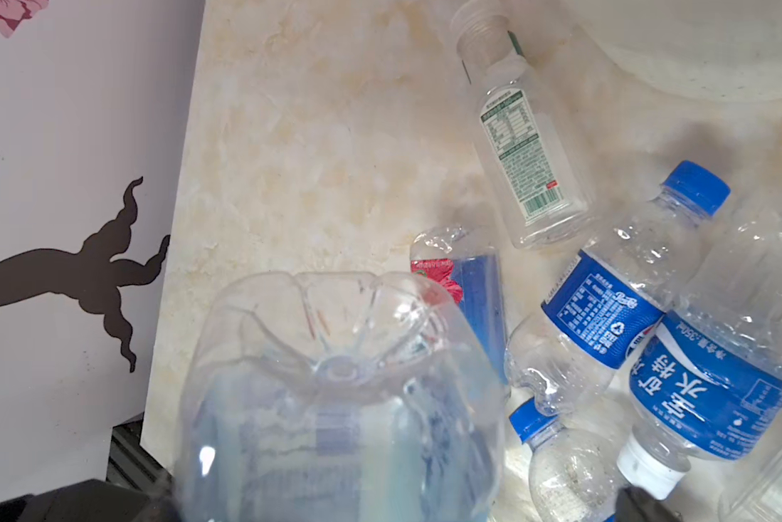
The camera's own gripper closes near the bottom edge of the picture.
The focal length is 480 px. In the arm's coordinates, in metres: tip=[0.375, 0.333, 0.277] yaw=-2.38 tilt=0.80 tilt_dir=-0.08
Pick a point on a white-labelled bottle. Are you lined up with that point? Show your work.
White-labelled bottle: at (530, 164)
Spot straight below the gripper: (612, 368)
Error right in the picture ≈ -0.036 m
Error up in the picture ≈ 0.113 m
Picture right, in the arm's axes = (cos(yaw), sin(yaw)) = (cos(-2.38), sin(-2.38)) = (-0.724, -0.690)
Picture up, in the arm's axes = (-sin(yaw), cos(yaw)) = (0.690, -0.724)
Move = error right · picture right + error up · picture up = -0.036 · (-0.724, -0.690) + 0.113 · (0.690, -0.724) = (0.104, -0.057) m
New position = tip + move = (0.375, 0.333) + (0.104, -0.057) = (0.479, 0.276) m
Distance to move = √(0.104² + (-0.057)²) = 0.119 m
Lined up (within 0.02 m)? 0.119 ≥ 0.02, so no
